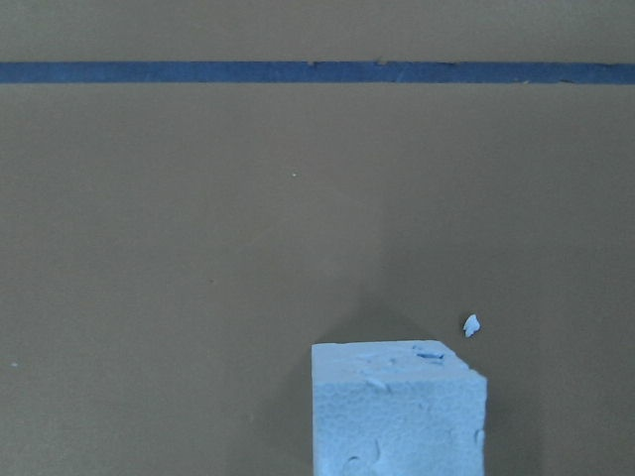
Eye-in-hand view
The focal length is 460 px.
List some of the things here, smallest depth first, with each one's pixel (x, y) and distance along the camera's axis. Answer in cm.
1. light blue foam block: [403, 408], 15.6 cm
2. small blue foam piece: [471, 324], 21.5 cm
3. blue tape strip: [156, 71], 21.7 cm

